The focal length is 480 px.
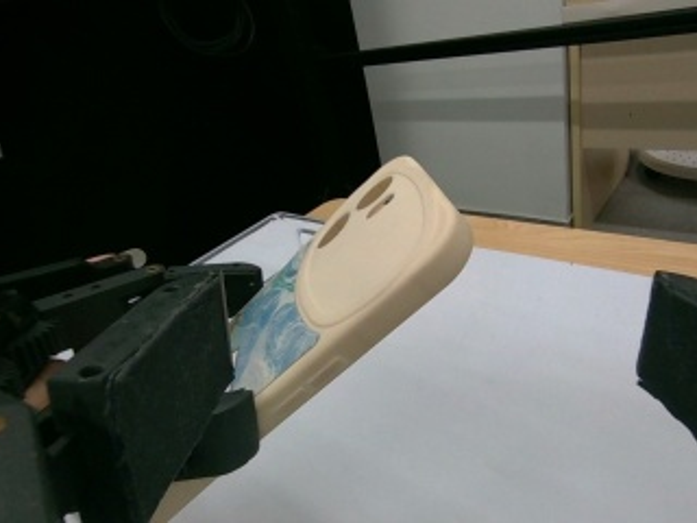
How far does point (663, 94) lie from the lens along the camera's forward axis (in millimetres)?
1169

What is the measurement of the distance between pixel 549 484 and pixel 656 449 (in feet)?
0.208

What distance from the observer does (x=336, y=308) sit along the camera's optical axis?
144 millimetres

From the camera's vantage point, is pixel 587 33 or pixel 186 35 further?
pixel 186 35

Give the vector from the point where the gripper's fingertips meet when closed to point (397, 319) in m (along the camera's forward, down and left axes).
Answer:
(0.022, 0.010, 0.005)

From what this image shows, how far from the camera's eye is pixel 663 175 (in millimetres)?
1742

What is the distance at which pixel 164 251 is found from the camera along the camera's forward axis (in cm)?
116.7

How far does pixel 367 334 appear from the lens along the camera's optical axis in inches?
5.28

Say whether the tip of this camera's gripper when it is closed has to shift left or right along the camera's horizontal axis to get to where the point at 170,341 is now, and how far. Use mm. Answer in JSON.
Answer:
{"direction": "left", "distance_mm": 46}

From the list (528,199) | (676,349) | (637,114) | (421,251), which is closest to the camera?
(676,349)

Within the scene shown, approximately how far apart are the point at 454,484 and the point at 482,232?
331 millimetres

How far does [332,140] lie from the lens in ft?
4.807

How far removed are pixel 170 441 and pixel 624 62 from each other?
4.781ft

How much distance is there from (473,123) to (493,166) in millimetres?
160

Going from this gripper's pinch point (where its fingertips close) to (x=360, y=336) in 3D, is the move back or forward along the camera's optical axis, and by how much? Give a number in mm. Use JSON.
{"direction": "forward", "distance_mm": 23}

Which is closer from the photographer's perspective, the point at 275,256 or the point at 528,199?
the point at 275,256

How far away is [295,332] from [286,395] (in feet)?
0.065

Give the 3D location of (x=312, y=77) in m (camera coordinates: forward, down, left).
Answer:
(1.369, -0.528, 0.100)

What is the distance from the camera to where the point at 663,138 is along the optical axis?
4.023ft

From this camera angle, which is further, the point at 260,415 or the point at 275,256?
the point at 275,256

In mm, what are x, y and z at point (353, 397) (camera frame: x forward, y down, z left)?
(346, 99, -5)

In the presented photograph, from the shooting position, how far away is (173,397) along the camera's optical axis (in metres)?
0.075

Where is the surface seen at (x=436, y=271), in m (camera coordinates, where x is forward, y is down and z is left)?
(0.128, 0.003, -0.024)

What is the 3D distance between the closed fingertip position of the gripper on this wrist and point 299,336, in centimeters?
5.3

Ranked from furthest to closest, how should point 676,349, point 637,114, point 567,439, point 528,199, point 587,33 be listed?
point 528,199 → point 637,114 → point 587,33 → point 567,439 → point 676,349

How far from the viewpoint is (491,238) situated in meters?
0.521

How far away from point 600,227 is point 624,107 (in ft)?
1.497
